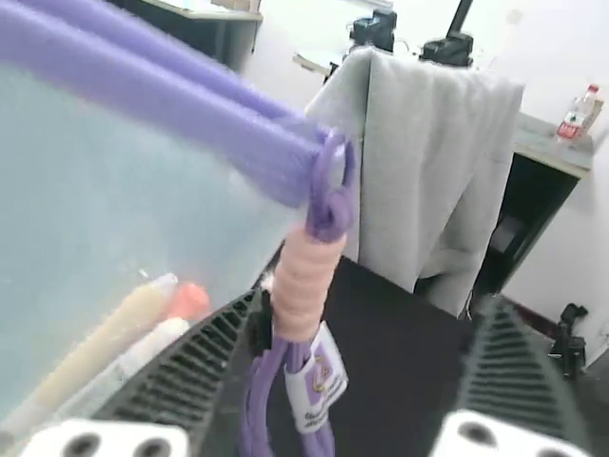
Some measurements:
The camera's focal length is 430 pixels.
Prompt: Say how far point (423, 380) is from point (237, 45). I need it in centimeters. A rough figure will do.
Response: It comes to 254 centimeters.

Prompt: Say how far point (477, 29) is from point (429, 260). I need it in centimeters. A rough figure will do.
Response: It comes to 146 centimeters.

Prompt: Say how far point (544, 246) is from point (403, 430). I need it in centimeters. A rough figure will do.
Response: It comes to 177 centimeters.

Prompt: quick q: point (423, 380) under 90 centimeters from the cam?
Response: Yes.

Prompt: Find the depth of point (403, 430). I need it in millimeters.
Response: Depth: 363 millimeters.

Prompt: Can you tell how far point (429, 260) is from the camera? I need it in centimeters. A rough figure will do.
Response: 81 centimeters.

